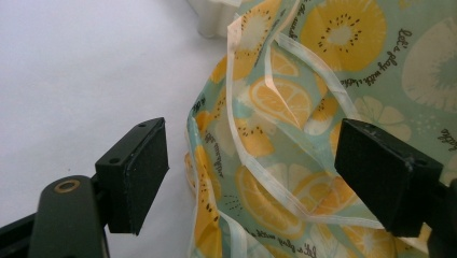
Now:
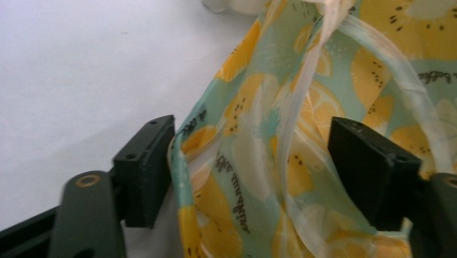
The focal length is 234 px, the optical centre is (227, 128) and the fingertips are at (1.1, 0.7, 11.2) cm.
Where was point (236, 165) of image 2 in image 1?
[217, 138]
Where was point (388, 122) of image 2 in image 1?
[333, 116]
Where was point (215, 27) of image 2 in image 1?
[205, 48]
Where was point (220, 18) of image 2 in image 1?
[210, 42]
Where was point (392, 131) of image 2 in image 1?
[334, 123]
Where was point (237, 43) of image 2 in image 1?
[221, 59]
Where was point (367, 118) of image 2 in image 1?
[316, 113]
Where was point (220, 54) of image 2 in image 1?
[208, 67]
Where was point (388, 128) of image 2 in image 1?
[333, 121]
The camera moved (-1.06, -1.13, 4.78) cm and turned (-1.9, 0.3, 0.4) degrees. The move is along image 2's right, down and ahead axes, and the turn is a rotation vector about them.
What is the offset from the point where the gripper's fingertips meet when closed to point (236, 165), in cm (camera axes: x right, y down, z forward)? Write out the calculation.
Same point in image 1: (217, 138)
Lens distortion: small
Corrected for the turn = (217, 138) rotated by (1.9, -0.3, -0.4) degrees = (216, 130)
Disparity in y = 130 − 165 = -35 px
Pixels from centre = 130 − 128 = 2 px
Depth = (focal length × move down − pixels from centre × move ahead) ÷ disparity = (234 × (-1.13) − 2 × 4.78) ÷ (-35) = (-264.42 − 9.56) ÷ (-35) = -273.98 ÷ (-35) = 7.8 cm
Right of the camera = (x − centre x) × depth ÷ focal length = (236 − 227) × 7.8 ÷ 234 = 0.3 cm
Down from the camera = (y − centre y) × depth ÷ focal length = (165 − 128) × 7.8 ÷ 234 = 1.2 cm
Offset = (right, down, depth) − fingertips = (0.3, 1.2, 7.8) − (1.1, 0.7, 11.2) = (-0.8, 0.5, -3.4) cm
Between the fingers? maybe
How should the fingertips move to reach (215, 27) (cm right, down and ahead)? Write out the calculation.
Same point in image 1: (205, 48)
Lens distortion: small, but the parallax is too slight for a reliable depth
Estimated depth ≈ 13.8 cm
Right of the camera = (x − centre x) × depth ÷ focal length = (215 − 227) × 13.8 ÷ 234 = -0.7 cm
Down from the camera = (y − centre y) × depth ÷ focal length = (27 − 128) × 13.8 ÷ 234 = -6.0 cm
Offset = (right, down, depth) − fingertips = (-0.7, -6.0, 13.8) − (1.1, 0.7, 11.2) = (-1.8, -6.7, 2.6) cm
Between the fingers? no
